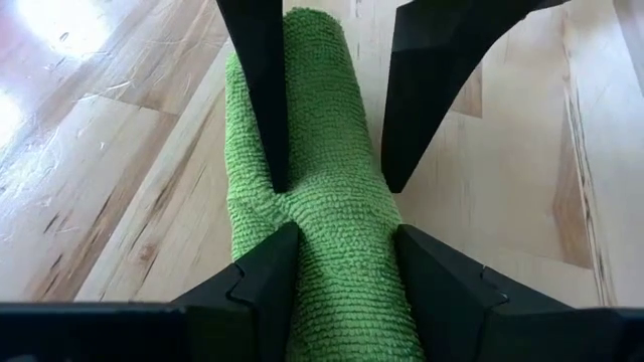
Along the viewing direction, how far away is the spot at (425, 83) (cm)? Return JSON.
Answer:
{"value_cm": 9.6}
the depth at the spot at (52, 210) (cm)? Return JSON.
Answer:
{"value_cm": 11.1}
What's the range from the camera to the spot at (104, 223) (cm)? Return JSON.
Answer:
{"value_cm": 11.0}
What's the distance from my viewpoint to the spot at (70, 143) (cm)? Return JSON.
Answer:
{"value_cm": 12.3}
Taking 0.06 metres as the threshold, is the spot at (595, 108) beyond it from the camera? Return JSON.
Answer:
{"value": true}
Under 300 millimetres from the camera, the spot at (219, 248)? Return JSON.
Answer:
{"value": true}
